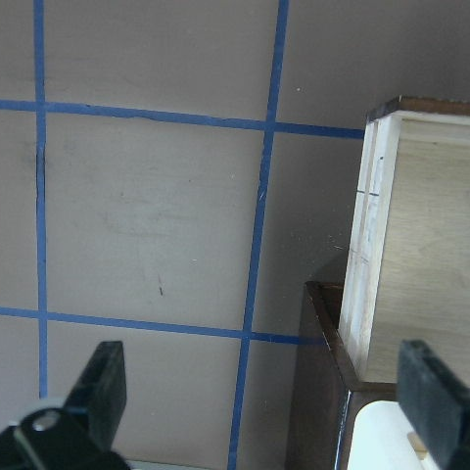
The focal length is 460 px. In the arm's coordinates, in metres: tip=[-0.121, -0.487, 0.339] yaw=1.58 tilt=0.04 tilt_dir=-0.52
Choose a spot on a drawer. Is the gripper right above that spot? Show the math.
Drawer: at (446, 225)
Spot straight below the gripper: (252, 194)
Error right in the image ≈ 0.155 m
Error up in the image ≈ -0.010 m
Image right, in the arm's axes = (cos(yaw), sin(yaw)) = (cos(1.58), sin(1.58)) = (-0.009, 1.000)
Image up, in the arm's axes = (-sin(yaw), cos(yaw)) = (-1.000, -0.009)
Move = error right · image right + error up · image up = 0.155 · (-0.009, 1.000) + (-0.010) · (-1.000, -0.009) = (0.009, 0.155) m
Target = tip + move = (-0.121, -0.487) + (0.009, 0.155) = (-0.112, -0.332) m
Distance to move = √(0.009² + 0.155²) = 0.155 m
Lined up (within 0.02 m)? 0.155 ≥ 0.02, so no
